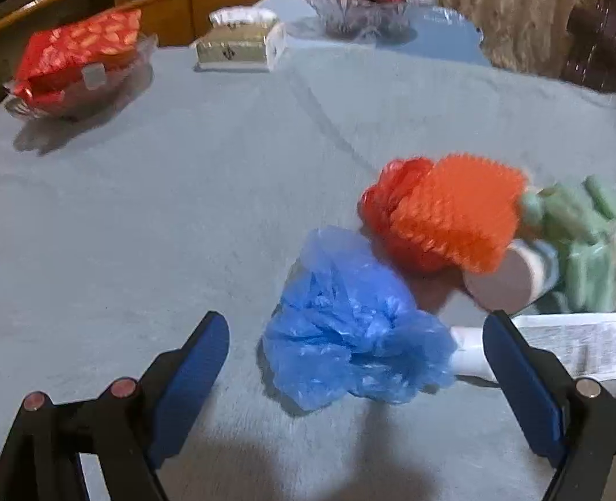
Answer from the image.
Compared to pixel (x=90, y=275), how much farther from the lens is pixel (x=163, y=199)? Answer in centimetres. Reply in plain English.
It's 5.0 centimeters farther away.

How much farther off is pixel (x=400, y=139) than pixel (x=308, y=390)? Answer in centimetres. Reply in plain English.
Around 17.5 centimeters deeper.

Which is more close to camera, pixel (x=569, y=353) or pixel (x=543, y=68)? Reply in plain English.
Pixel (x=569, y=353), I think.

